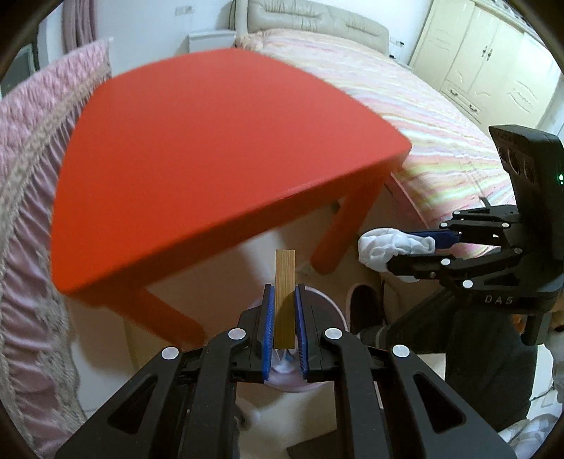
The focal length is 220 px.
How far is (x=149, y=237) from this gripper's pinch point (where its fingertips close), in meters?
0.111

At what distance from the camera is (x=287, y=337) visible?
114 mm

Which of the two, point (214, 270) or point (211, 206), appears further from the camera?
point (214, 270)

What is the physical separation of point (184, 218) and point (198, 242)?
0.072 feet

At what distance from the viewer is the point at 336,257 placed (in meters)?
0.596

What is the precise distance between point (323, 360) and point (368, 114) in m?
0.395

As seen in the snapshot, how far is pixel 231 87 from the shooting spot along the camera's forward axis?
0.307m

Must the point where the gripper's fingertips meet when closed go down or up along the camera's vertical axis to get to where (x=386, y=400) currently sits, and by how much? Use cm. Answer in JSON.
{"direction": "down", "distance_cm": 2.3}

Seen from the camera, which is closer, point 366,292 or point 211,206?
point 211,206

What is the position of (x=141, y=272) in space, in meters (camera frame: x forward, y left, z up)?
(0.146, 0.115, -0.027)

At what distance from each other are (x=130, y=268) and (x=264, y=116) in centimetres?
23.9

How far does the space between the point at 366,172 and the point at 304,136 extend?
0.087 m

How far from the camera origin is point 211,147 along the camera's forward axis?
20.7 centimetres

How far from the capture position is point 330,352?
75 millimetres

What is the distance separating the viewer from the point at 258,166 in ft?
0.656

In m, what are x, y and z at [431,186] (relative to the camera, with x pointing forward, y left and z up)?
(0.366, -0.305, 0.110)

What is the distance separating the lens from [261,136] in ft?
0.749

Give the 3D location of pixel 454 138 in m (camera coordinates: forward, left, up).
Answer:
(0.593, -0.676, 0.402)

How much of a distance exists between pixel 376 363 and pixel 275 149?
8.32 inches

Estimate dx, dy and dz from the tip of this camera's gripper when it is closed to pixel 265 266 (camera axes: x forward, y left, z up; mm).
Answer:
(526, 57, -47)

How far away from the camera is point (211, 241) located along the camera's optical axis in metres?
0.170

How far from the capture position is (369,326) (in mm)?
562

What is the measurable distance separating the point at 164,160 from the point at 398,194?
0.440m

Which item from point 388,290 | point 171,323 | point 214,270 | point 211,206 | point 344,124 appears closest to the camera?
point 211,206

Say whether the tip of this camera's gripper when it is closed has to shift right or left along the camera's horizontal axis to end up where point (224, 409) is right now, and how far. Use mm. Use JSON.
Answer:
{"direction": "left", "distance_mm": 17}

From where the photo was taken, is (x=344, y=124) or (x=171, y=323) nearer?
(x=344, y=124)

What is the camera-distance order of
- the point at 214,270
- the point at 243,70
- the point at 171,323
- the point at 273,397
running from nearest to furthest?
the point at 171,323 → the point at 243,70 → the point at 273,397 → the point at 214,270
